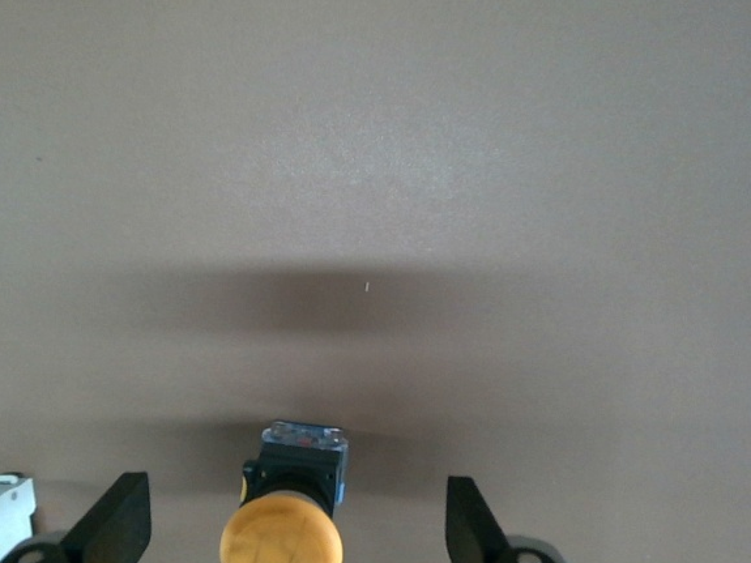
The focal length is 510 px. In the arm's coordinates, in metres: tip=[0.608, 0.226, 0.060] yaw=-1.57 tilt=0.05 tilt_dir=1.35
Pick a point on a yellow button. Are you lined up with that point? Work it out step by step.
Yellow button: pixel (280, 551)
Spot straight below the gripper: (303, 489)
Offset right in the picture ≈ -0.007 m
Offset up in the picture ≈ -0.017 m
Picture right, in the arm's axes = (cos(yaw), sin(yaw)) = (cos(-1.57), sin(-1.57)) = (0.001, -1.000)
Picture up, in the arm's axes = (-sin(yaw), cos(yaw)) = (1.000, 0.001)
Move = offset right × picture right + offset up × picture up = -0.007 × (0.001, -1.000) + (-0.017) × (1.000, 0.001) = (-0.017, 0.007) m
Target = tip + move = (0.608, 0.226) + (-0.017, 0.007) = (0.591, 0.233) m
Distance to move = √((-0.017)² + 0.007²) = 0.018 m
Lined up (within 0.02 m)? 0.018 < 0.02, so yes
